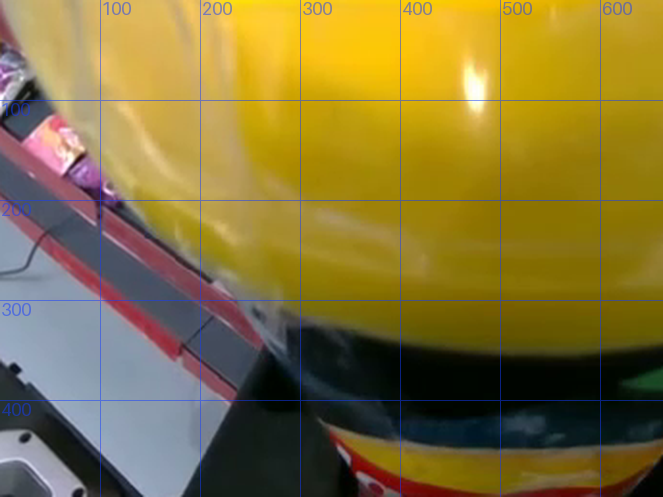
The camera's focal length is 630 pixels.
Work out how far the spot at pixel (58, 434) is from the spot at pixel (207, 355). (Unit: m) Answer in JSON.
{"result_m": 0.77}
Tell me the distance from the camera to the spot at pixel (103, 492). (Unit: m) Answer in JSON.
{"result_m": 0.43}
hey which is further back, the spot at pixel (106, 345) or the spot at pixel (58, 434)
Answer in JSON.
{"result": "spot at pixel (106, 345)"}
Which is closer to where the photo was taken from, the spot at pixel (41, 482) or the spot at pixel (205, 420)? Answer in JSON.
{"result": "spot at pixel (41, 482)"}
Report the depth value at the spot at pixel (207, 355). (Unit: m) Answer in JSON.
{"result_m": 1.22}
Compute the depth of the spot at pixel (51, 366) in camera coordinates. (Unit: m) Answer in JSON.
{"result_m": 1.34}
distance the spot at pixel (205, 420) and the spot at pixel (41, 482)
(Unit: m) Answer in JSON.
{"result_m": 0.83}
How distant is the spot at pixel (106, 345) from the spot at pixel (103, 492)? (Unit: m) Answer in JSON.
{"result_m": 0.96}
